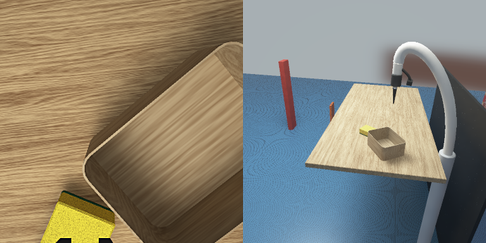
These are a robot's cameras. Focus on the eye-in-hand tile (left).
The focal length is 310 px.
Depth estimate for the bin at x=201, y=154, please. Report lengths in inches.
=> 15.2 inches
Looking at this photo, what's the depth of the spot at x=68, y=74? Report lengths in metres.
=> 0.368 metres
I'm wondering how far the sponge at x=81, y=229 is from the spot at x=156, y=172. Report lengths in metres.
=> 0.113 metres
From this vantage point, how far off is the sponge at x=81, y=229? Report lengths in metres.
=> 0.358 metres
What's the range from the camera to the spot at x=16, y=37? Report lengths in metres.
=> 0.360 metres
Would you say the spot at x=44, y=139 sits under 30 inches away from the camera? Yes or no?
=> Yes
